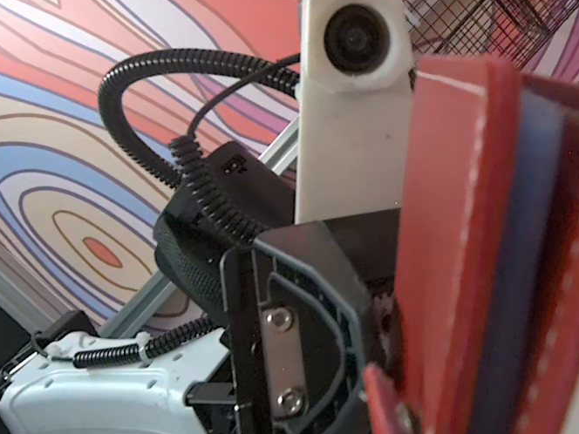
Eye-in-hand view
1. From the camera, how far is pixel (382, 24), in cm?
18.8 centimeters.
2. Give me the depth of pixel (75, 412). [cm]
40.6 centimeters.
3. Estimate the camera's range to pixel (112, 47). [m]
0.695 meters.
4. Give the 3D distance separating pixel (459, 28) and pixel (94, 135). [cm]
41.8 centimeters.
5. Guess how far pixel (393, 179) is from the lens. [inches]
8.2 inches.
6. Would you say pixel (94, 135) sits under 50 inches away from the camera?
Yes.
